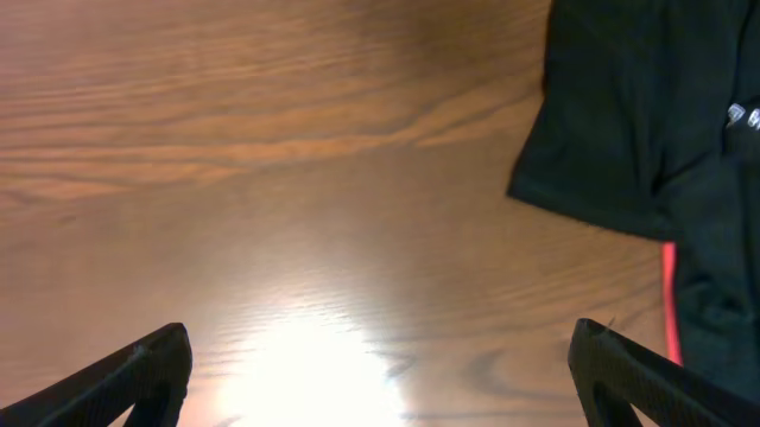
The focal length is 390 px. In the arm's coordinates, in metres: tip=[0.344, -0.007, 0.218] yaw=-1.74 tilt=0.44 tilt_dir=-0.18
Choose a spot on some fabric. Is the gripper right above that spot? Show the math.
Fabric: at (637, 165)
Going straight down, the gripper lands at: (377, 257)
Error right in the image ≈ 0.214 m
Error up in the image ≈ 0.077 m
Image right, in the arm's axes = (cos(yaw), sin(yaw)) = (cos(-1.74), sin(-1.74)) = (-0.168, -0.986)
Image up, in the arm's axes = (-sin(yaw), cos(yaw)) = (0.986, -0.168)
Move = error right × image right + error up × image up = 0.214 × (-0.168, -0.986) + 0.077 × (0.986, -0.168) = (0.040, -0.224) m
Target = tip + move = (0.344, -0.007) + (0.040, -0.224) = (0.384, -0.231) m
Distance to move = √(0.040² + (-0.224)²) = 0.228 m
Lined up (within 0.02 m)? 0.228 ≥ 0.02, so no
